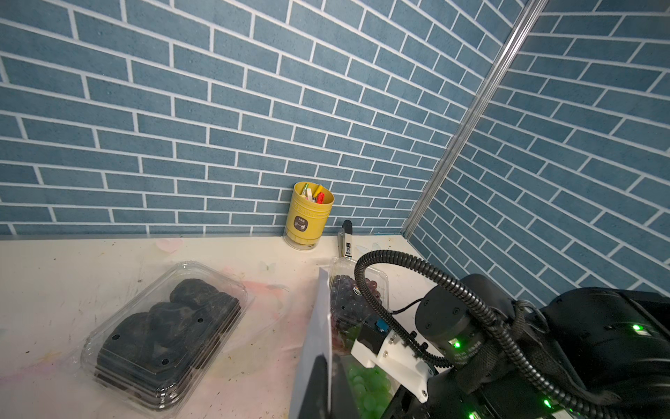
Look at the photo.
**Question:** Relative to the camera, is the surface at (473,317) nearer than the surface at (82,127)?
(1) No
(2) Yes
**Answer:** 2

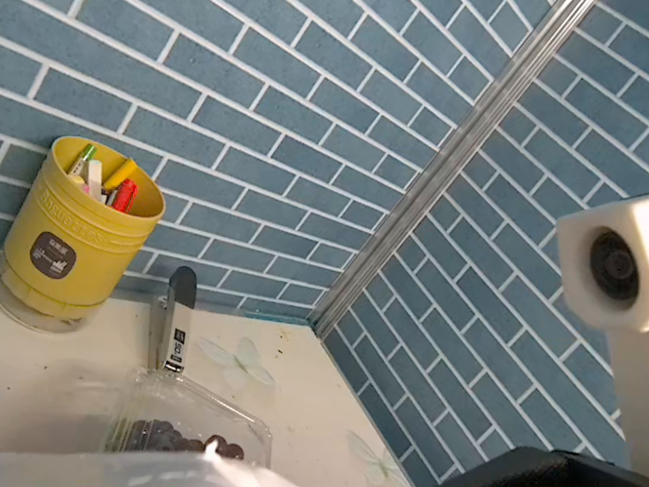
**Question:** Relative to the camera, is the surface at (14,278) nearer than the surface at (381,69)?
(1) Yes
(2) No
**Answer:** 1

